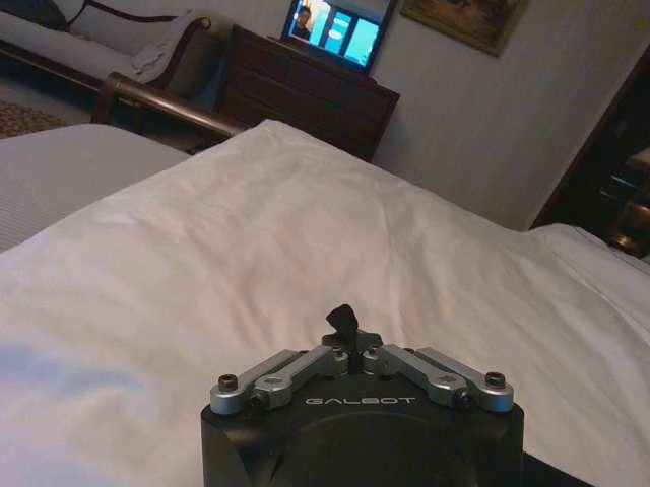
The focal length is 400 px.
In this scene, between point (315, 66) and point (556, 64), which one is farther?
point (556, 64)

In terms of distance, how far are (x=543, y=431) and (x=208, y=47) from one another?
2.804 m

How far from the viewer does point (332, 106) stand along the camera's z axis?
8.767 feet

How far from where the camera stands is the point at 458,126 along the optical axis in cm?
316.9

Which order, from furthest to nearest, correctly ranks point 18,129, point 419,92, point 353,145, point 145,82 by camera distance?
point 419,92
point 353,145
point 145,82
point 18,129

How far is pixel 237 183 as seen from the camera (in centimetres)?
72.0

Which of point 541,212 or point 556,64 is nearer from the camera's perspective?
point 556,64

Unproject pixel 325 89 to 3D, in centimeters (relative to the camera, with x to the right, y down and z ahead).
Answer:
(-1.1, -104.4, 263.5)

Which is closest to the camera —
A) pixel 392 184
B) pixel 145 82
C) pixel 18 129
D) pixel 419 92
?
pixel 392 184

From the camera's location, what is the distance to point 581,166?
3.125m

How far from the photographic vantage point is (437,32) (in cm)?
291.8

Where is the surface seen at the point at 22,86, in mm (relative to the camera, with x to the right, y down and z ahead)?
(-1981, -1053, 2593)

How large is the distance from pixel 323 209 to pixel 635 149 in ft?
10.067

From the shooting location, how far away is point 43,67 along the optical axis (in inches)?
94.65

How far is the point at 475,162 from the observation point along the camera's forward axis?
3.273 metres

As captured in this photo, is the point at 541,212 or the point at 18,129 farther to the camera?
the point at 541,212

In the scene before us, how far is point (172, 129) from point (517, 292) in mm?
2418

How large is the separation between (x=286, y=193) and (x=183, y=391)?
20.17 inches

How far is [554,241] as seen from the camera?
4.658 feet

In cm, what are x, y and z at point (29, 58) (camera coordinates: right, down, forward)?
(-178.1, -114.0, 238.8)

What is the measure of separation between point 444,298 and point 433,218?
16.98 inches

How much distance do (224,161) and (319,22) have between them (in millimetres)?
2550

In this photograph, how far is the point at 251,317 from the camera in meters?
0.385
